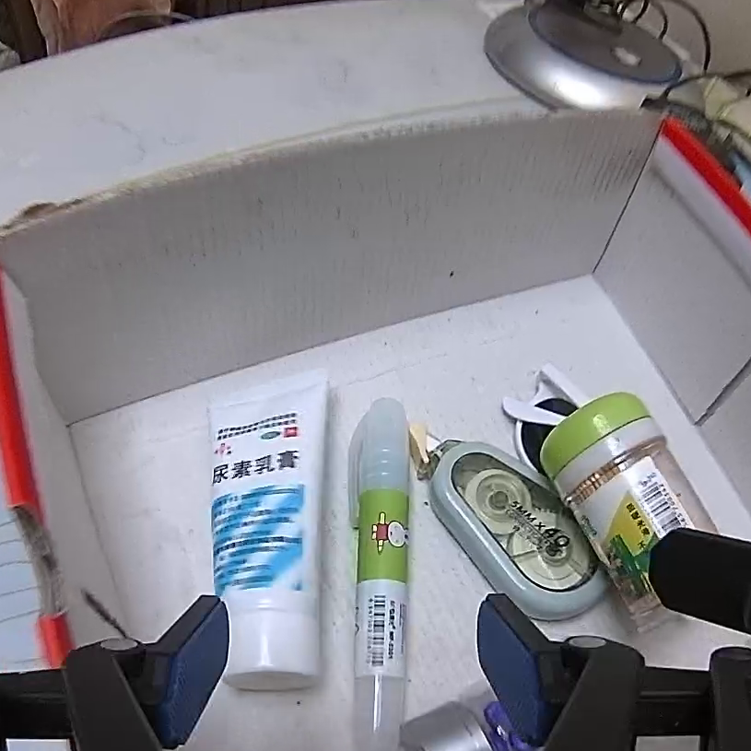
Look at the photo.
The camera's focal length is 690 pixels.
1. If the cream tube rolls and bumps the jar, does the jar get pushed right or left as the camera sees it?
right
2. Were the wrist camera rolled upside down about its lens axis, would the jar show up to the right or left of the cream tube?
left
